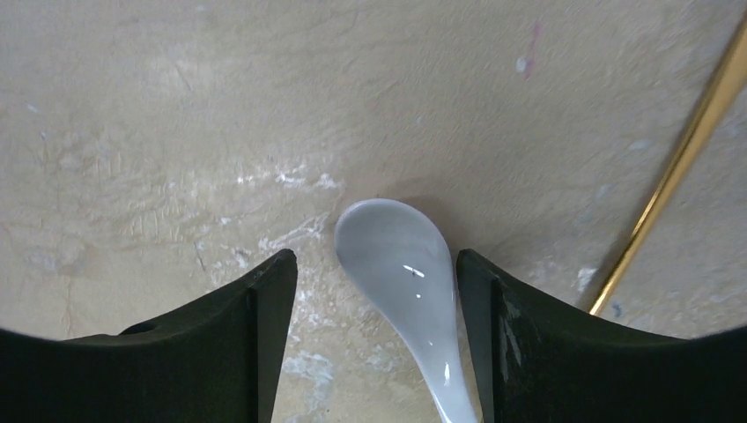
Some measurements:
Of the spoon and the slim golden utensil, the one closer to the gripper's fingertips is the spoon.
